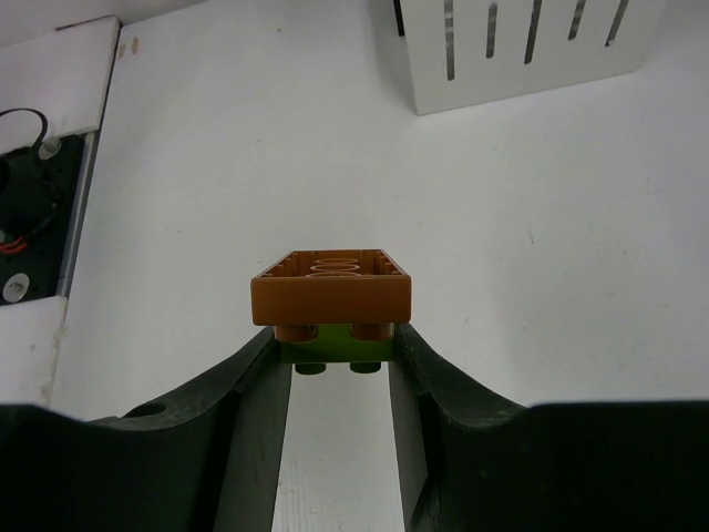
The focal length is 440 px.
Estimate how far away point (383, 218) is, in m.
0.37
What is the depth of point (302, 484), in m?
0.31
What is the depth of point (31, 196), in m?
0.42
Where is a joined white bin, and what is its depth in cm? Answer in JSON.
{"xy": [476, 50], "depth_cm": 33.8}
